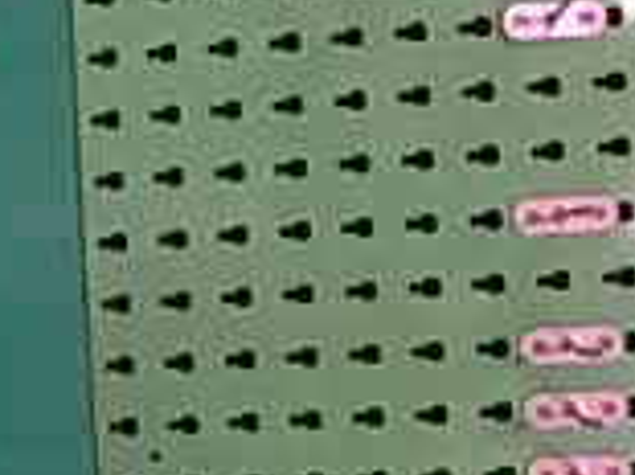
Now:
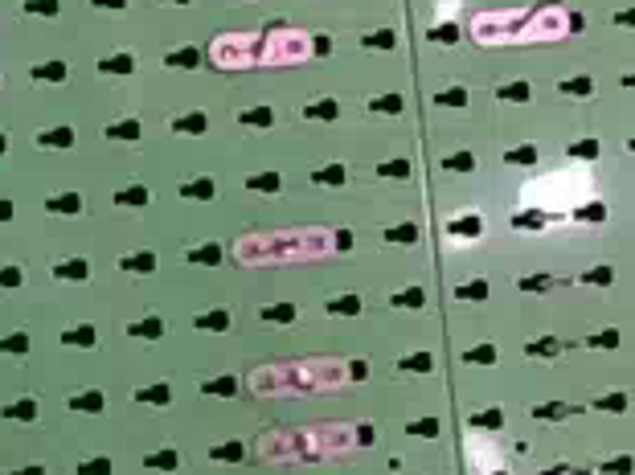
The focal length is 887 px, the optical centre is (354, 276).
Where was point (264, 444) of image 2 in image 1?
[533, 407]
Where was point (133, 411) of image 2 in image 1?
[409, 365]
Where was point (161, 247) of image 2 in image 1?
[445, 210]
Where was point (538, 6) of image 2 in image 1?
out of view
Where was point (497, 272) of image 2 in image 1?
out of view
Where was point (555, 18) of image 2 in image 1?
out of view
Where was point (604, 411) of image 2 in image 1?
out of view
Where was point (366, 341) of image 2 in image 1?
out of view
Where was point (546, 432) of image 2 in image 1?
out of view
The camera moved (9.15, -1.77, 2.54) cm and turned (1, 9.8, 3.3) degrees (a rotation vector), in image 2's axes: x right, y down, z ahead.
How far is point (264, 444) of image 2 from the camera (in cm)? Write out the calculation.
Same point in image 1: (533, 407)
Lens distortion: small
With the camera's turn undone = (533, 407) rotated by (-1, -9.8, -3.3) degrees = (387, 414)
Parallax in x = 387 - 264 = 123 px
Pixels from centre = 387 - 354 = 33 px
Depth = (focal length · move right - pixels from centre · move ahead) / parallax = (887 · 9.15 - 33 · 2.54) / 123 = (8116.05 - 83.82) / 123 = 8032.23 / 123 = 65.3 cm
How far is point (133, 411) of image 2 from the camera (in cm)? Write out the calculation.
Same point in image 1: (409, 365)
Lens distortion: small
With the camera's turn undone = (409, 365) rotated by (-1, -9.8, -3.3) degrees = (262, 382)
Parallax in x = 262 - 133 = 129 px
Pixels from centre = 262 - 354 = -92 px
Depth = (focal length · move right - pixels from centre · move ahead) / parallax = (887 · 9.15 - (-92) · 2.54) / 129 = (8116.05 - (-233.68)) / 129 = 8349.73 / 129 = 64.7 cm
